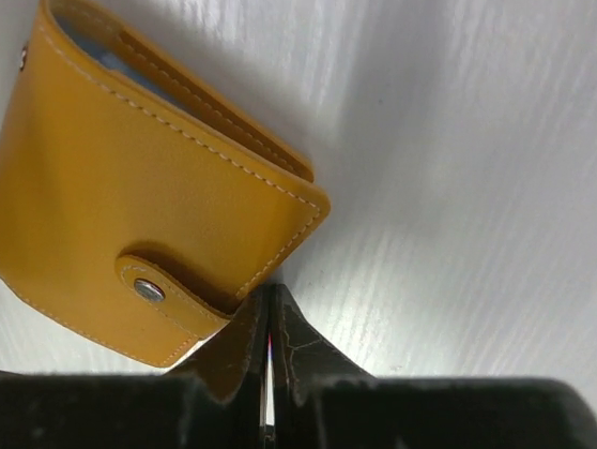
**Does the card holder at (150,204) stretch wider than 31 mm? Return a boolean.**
True

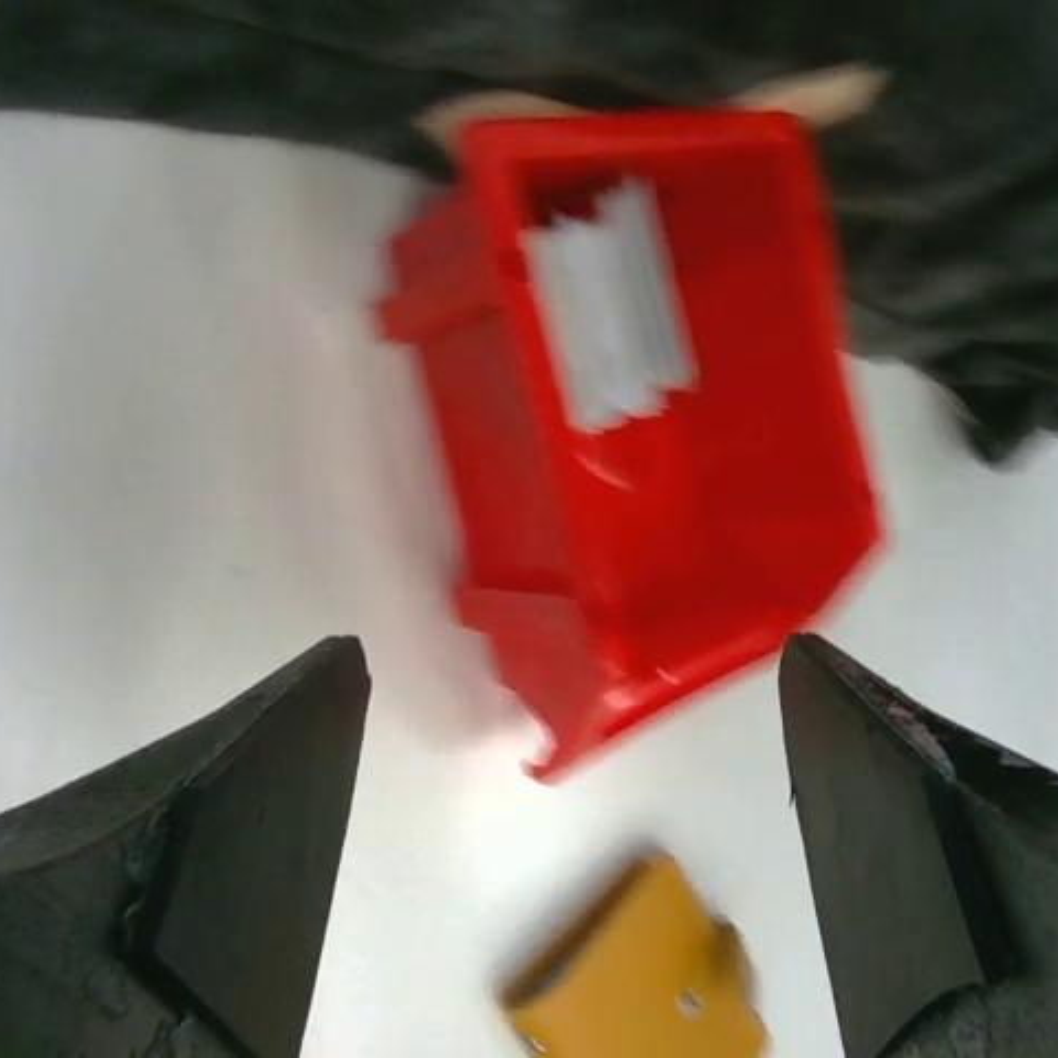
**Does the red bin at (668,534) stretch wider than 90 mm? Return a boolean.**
True

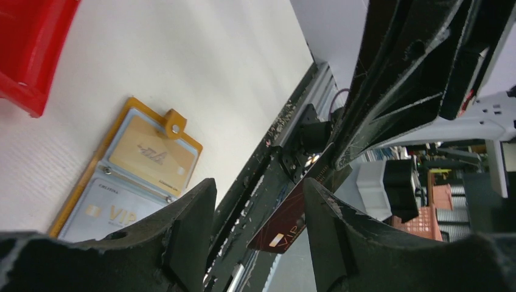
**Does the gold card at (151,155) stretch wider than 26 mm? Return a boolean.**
True

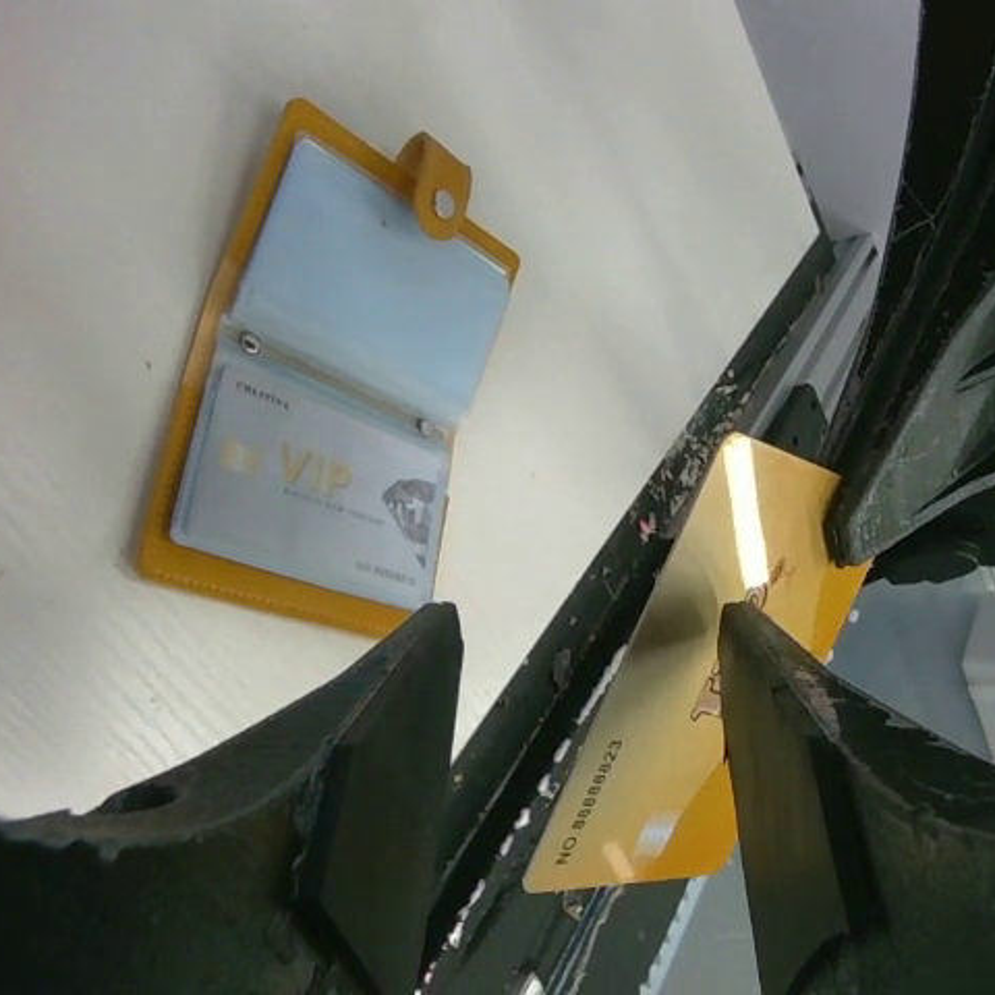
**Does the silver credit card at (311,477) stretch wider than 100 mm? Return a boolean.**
False

